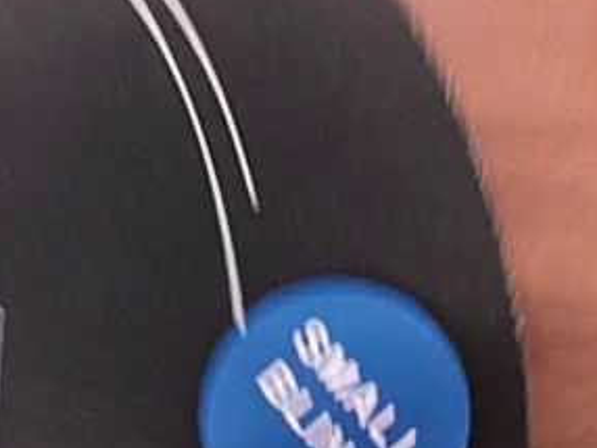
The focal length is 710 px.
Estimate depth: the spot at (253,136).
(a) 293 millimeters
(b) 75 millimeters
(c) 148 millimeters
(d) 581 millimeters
c
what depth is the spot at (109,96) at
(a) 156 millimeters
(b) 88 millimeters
a
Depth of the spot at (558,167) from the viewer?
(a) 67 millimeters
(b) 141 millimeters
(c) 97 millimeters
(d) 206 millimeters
b
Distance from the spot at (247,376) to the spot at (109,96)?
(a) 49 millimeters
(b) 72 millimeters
b
